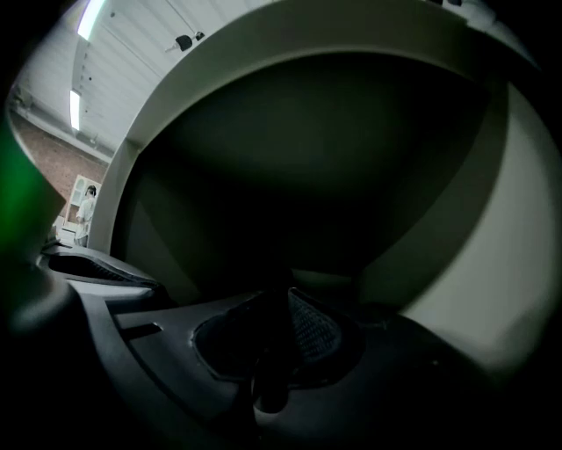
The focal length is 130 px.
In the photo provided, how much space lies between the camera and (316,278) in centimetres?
36.2

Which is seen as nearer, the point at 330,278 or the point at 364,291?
the point at 364,291

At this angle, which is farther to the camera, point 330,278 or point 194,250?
point 330,278

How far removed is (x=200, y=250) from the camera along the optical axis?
210mm

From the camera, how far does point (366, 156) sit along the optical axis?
0.395 feet

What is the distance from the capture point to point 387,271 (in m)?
0.14

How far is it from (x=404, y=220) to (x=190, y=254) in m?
0.30

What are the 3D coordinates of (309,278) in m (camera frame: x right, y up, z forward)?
(0.080, -0.161, 0.368)

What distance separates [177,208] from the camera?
0.17 meters

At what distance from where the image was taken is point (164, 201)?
145mm

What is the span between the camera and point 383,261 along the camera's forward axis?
154 millimetres

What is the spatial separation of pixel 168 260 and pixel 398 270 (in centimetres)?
29.7

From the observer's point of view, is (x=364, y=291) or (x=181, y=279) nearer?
(x=181, y=279)

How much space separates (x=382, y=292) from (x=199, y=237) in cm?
29.0

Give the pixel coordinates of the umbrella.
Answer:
[268,387]

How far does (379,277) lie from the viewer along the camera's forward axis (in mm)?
157

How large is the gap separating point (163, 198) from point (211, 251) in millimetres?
128

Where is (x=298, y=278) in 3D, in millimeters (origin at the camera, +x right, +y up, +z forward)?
(47, -164, 377)
